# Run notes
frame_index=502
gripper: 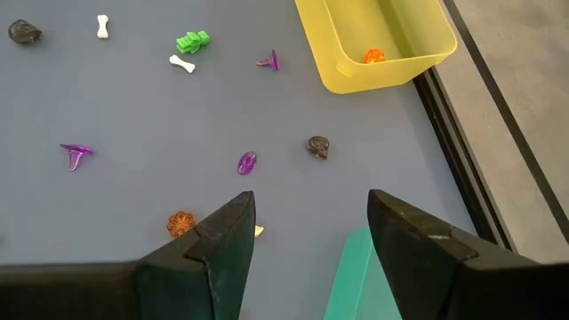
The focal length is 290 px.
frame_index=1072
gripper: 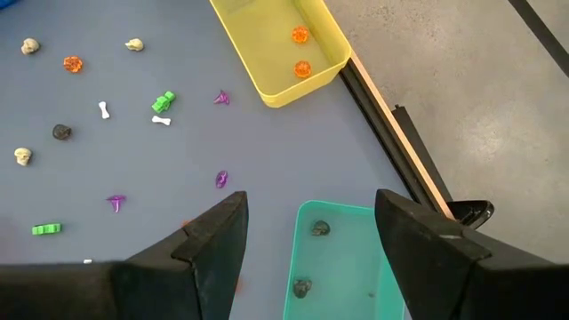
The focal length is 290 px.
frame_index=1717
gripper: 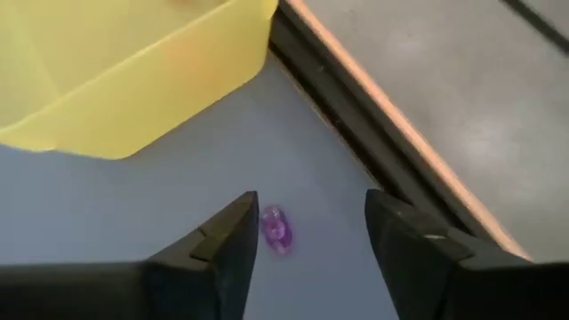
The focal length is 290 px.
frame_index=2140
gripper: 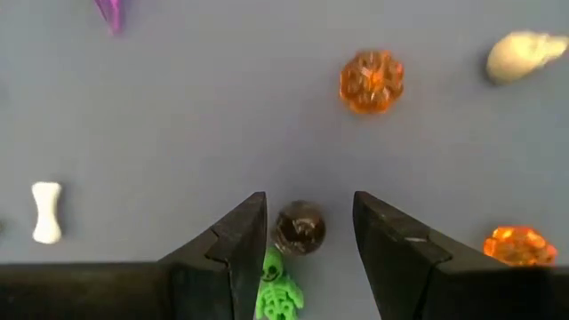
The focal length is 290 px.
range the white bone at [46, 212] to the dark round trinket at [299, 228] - 0.11 m
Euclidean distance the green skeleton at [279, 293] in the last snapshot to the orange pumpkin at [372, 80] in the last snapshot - 0.09 m
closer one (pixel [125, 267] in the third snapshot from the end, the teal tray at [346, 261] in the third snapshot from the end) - Pixel [125, 267] in the third snapshot from the end
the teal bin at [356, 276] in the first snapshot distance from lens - 0.22 m
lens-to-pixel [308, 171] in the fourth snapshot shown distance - 0.12 m
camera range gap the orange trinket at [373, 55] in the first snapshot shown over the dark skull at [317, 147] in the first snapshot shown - 0.05 m
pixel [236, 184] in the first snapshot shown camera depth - 0.27 m
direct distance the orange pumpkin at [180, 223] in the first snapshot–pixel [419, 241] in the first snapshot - 0.21 m
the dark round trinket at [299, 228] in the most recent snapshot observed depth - 0.10 m
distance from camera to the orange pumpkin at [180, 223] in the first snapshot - 0.24 m
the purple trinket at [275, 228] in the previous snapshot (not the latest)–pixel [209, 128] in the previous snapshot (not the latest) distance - 0.07 m
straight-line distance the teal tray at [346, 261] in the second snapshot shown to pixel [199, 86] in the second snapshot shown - 0.32 m
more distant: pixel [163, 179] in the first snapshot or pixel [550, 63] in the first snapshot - Pixel [550, 63] in the first snapshot
